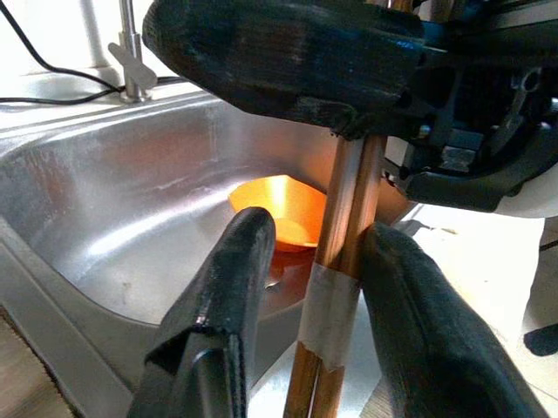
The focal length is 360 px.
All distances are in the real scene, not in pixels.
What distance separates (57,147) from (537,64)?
447mm

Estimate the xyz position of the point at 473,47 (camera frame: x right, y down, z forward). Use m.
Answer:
(0.046, -0.039, 0.085)

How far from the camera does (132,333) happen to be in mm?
193

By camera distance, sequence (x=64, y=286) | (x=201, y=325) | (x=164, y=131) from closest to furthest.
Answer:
(x=201, y=325), (x=64, y=286), (x=164, y=131)

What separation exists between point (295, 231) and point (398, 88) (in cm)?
51.0

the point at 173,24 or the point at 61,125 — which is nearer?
the point at 173,24

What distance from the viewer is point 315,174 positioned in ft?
2.09

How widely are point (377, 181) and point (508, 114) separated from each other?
3.8 centimetres

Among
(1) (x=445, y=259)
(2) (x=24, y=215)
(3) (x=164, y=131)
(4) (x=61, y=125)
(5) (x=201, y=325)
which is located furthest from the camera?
(3) (x=164, y=131)

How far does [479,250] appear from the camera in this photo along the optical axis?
276mm

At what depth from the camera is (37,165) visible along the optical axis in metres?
0.38

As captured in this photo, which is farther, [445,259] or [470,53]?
[445,259]

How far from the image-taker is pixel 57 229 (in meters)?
0.41

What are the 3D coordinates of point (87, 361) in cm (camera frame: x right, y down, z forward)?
(-9.7, 7.6, 17.5)

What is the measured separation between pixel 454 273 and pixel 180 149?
427 mm

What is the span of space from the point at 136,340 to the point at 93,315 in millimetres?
34

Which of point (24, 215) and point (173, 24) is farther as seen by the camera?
point (24, 215)

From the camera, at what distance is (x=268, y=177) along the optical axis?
2.013 ft

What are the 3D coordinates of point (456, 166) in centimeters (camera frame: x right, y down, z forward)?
(5.1, -1.2, 10.2)

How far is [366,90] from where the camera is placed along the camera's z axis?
0.251 ft

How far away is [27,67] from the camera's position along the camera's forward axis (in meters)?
0.45

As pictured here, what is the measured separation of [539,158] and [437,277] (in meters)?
0.06

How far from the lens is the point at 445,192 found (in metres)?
0.11
